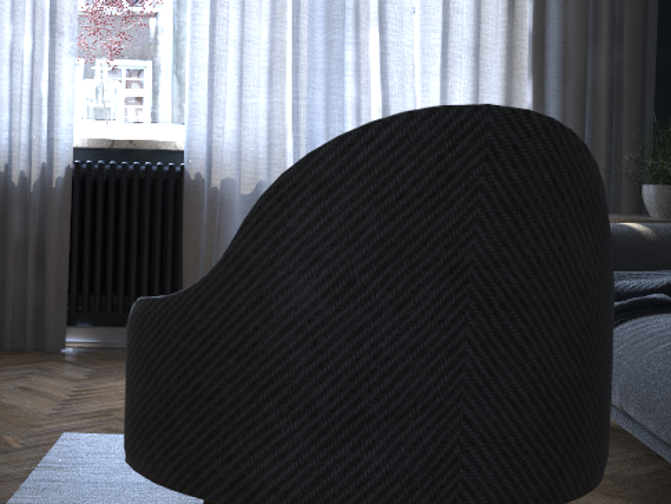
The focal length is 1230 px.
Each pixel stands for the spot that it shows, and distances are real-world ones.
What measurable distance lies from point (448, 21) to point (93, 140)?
1.48 metres

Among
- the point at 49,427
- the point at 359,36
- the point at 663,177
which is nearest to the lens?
the point at 49,427

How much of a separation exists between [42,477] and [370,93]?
90.3 inches

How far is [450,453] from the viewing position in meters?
1.36

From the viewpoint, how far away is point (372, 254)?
1317 millimetres

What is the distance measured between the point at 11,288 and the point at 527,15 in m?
2.25

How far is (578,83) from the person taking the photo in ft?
15.6

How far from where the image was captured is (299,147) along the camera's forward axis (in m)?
4.70

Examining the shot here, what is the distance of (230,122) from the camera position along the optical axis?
4.74 metres

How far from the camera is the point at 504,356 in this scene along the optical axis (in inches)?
54.0

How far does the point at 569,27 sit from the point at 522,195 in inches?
142

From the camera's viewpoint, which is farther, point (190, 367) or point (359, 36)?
point (359, 36)

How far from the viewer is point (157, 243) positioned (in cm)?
478

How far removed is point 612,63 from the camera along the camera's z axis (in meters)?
4.74

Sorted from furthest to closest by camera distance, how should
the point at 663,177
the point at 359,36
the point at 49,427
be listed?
the point at 359,36
the point at 663,177
the point at 49,427

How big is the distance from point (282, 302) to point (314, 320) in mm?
41

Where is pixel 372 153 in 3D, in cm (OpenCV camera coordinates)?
(4, -10, 129)

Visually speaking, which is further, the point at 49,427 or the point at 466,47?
the point at 466,47

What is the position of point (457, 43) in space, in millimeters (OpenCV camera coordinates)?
(470, -805, 4718)

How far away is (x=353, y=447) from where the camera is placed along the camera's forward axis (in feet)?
4.43

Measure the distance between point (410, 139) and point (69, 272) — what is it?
3.79 meters

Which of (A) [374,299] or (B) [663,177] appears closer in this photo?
(A) [374,299]

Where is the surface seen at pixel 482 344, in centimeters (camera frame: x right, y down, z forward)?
(16, 10, 136)
